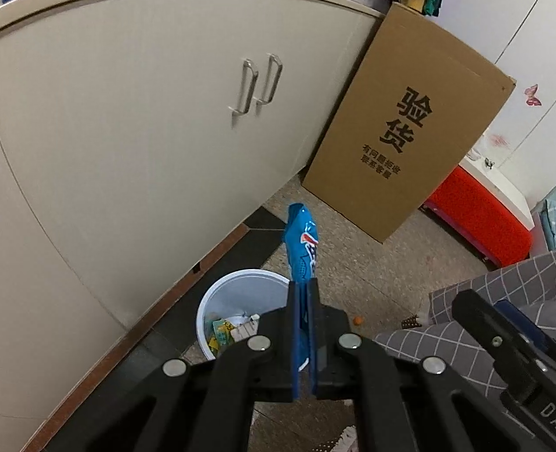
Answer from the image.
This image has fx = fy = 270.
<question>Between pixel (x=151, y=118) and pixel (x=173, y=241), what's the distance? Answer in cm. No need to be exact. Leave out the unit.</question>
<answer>31</answer>
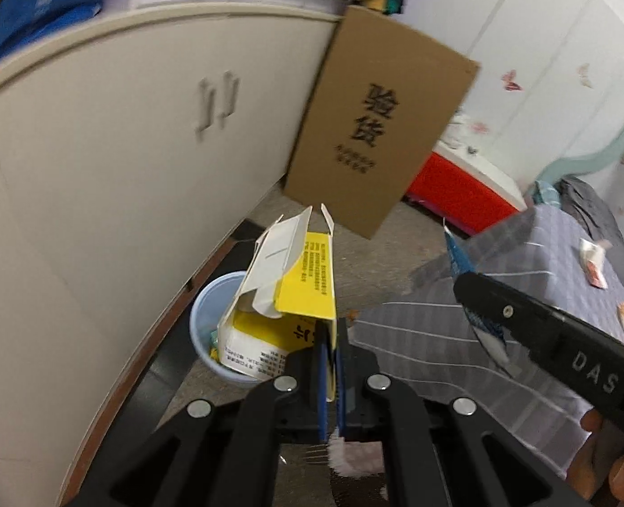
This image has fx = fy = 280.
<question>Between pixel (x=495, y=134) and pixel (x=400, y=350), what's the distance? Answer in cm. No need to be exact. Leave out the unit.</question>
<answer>148</answer>
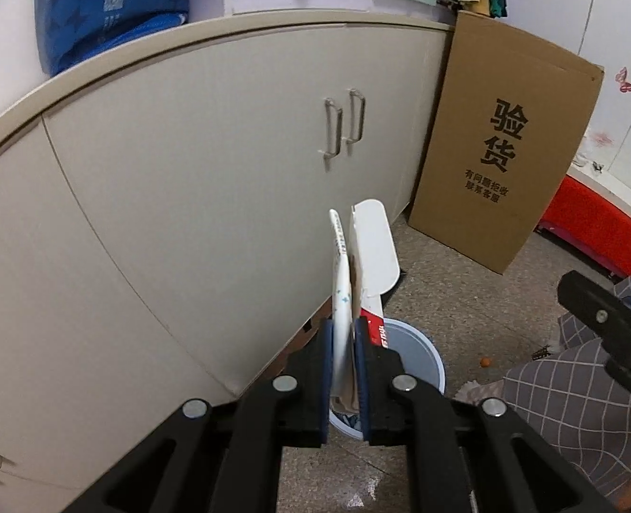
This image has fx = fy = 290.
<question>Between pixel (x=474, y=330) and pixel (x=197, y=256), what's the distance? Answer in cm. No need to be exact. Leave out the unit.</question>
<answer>83</answer>
